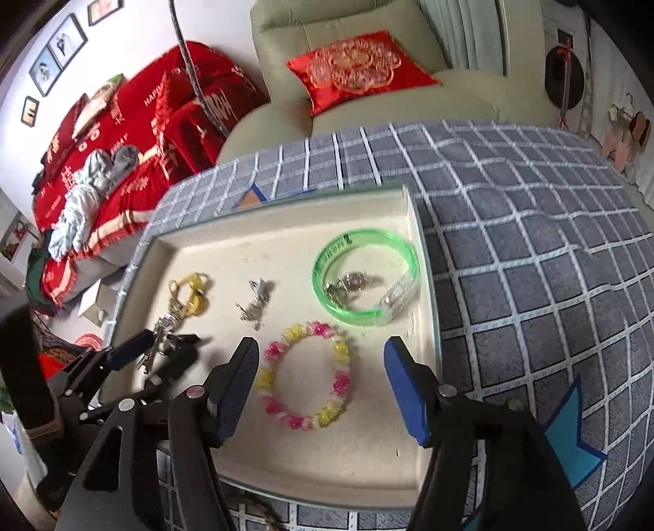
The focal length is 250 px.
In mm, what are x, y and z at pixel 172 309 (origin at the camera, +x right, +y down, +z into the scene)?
(-144, 30, 214)

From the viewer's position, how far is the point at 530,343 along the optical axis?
11.9 cm

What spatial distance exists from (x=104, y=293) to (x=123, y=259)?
295 millimetres

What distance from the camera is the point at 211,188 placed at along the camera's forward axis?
33.4 centimetres

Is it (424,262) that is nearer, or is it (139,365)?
(424,262)

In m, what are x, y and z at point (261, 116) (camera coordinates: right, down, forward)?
(-0.169, -0.469, 0.603)

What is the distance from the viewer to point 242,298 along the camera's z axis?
8.00 inches

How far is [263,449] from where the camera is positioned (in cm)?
13.6

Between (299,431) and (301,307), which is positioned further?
(301,307)

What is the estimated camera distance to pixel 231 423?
0.072 m

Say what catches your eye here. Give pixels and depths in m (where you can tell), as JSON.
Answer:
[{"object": "tray", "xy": [425, 262], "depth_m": 0.141}, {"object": "grey cable", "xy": [192, 70]}, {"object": "red cushion", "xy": [360, 70], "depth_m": 0.553}, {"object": "grey checked cloth", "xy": [531, 245], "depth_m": 0.150}, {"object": "green bangle", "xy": [368, 236]}]

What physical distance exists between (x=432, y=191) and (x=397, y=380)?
0.183 metres

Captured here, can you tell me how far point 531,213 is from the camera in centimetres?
16.2

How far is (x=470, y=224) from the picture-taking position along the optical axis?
178 mm

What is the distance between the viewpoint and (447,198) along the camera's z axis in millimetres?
198

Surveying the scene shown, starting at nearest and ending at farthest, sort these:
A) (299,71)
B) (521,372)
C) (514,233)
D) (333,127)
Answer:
(521,372) → (514,233) → (333,127) → (299,71)

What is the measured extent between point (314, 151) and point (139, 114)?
1436 millimetres

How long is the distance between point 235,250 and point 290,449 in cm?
18.3
